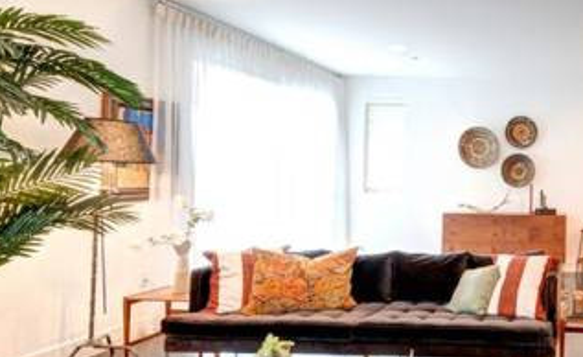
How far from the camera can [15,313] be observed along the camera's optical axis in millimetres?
4061

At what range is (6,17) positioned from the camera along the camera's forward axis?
305 centimetres

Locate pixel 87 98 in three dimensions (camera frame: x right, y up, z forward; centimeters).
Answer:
(-138, 55, 462)

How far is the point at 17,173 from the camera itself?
124 inches

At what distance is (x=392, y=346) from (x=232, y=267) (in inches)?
49.9

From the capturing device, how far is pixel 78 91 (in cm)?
451

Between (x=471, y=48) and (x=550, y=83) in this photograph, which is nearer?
(x=471, y=48)

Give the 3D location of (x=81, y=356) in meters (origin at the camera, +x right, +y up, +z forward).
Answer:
(-1.43, -1.29, 4.44)

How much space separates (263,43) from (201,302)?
3.33 metres

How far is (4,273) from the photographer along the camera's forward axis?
13.1 feet

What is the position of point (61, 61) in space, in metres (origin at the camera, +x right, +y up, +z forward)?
(-1.04, 0.54, 3.14)

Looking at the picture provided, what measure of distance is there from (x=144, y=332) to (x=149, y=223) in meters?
0.88

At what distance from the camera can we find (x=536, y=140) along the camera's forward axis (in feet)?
25.3

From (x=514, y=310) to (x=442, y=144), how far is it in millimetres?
5078

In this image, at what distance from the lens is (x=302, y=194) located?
7.22 metres

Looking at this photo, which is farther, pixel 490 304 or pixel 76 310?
pixel 76 310

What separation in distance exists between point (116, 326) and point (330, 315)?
194 centimetres

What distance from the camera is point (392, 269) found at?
13.4 ft

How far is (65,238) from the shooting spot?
438 cm

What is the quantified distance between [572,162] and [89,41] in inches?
257

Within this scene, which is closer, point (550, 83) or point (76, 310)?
point (76, 310)

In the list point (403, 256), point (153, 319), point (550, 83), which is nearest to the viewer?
point (403, 256)

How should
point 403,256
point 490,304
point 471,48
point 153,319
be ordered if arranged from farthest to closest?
1. point 471,48
2. point 153,319
3. point 403,256
4. point 490,304
